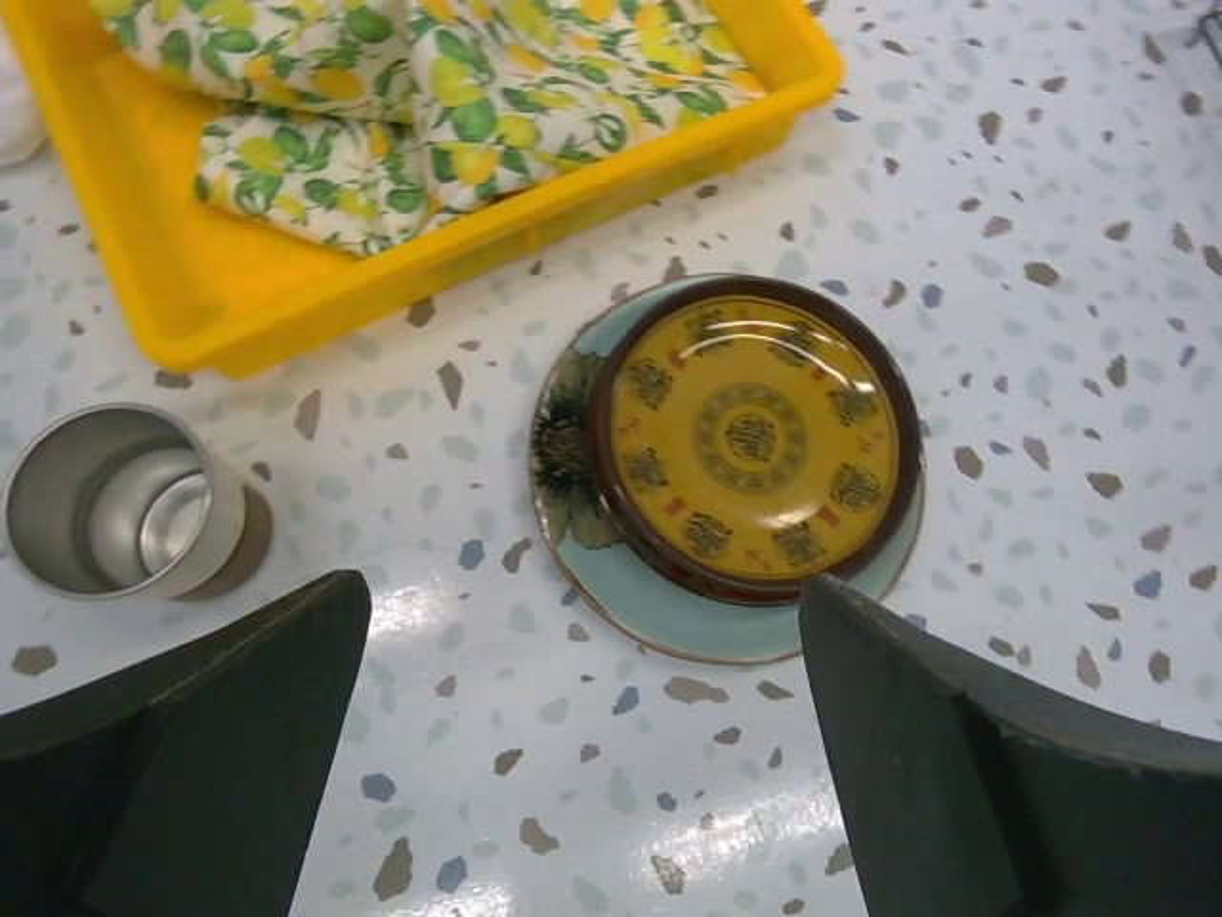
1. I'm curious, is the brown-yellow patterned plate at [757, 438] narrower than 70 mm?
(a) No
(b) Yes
(a)
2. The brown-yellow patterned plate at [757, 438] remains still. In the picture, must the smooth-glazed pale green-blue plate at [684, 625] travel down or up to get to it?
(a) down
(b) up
(b)
